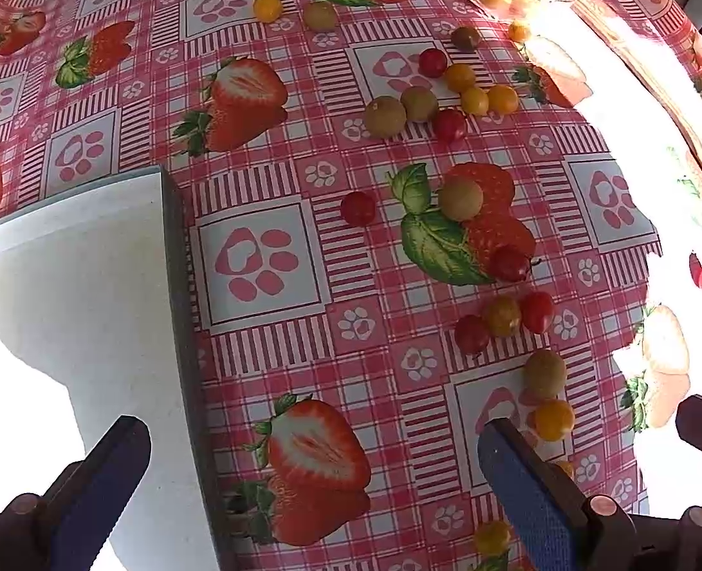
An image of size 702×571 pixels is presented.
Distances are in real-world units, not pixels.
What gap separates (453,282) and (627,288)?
131 mm

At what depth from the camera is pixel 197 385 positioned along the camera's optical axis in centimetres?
19.2

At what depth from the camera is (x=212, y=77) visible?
250 mm

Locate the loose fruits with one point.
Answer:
(501, 313)

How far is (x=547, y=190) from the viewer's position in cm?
23.6

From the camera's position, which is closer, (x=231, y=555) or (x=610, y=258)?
(x=231, y=555)

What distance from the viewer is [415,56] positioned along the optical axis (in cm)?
25.9

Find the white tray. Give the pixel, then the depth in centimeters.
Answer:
[63,317], 20.6 centimeters

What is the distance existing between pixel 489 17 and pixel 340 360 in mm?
311

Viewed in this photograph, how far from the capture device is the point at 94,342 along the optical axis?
203 mm

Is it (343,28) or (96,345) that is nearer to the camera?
(96,345)

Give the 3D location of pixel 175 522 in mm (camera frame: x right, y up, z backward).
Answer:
(-98, -136, -182)

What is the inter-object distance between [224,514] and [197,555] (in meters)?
0.036

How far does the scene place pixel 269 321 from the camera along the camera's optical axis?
0.213 m

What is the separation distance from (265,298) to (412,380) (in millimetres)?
92

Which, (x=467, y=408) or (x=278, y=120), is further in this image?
(x=278, y=120)

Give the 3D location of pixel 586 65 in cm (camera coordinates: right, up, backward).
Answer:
(21.3, 19.5, -26.7)

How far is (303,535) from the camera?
0.188 m

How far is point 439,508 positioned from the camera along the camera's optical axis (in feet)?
0.635
